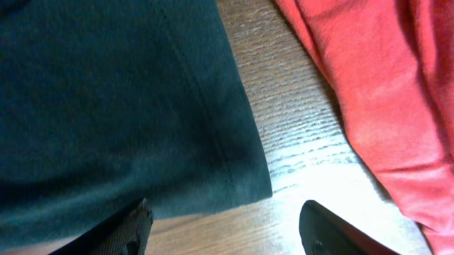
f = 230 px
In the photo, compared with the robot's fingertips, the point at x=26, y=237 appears lower.
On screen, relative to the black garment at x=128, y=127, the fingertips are lower.
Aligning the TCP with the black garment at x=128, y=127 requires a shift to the left.
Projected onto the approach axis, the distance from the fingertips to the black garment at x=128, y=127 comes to 1.2 in.
